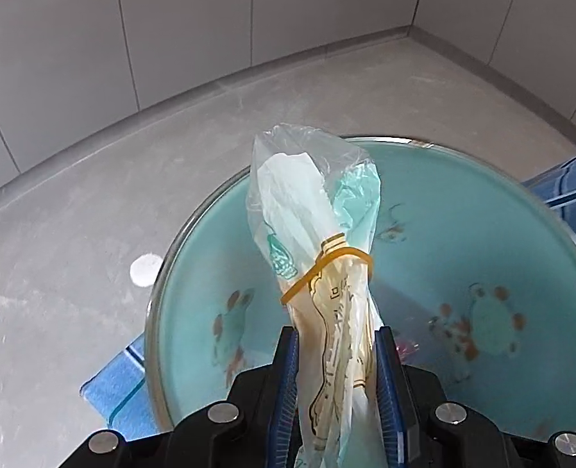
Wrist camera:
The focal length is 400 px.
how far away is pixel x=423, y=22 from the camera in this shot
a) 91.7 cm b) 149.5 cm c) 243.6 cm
b)
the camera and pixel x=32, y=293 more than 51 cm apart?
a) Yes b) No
a)
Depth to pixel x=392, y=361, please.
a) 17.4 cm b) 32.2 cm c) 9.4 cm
c)
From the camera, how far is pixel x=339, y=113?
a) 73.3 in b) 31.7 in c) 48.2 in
c)
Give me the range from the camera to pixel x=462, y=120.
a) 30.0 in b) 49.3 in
b)
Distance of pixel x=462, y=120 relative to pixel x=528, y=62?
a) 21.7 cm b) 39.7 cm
b)
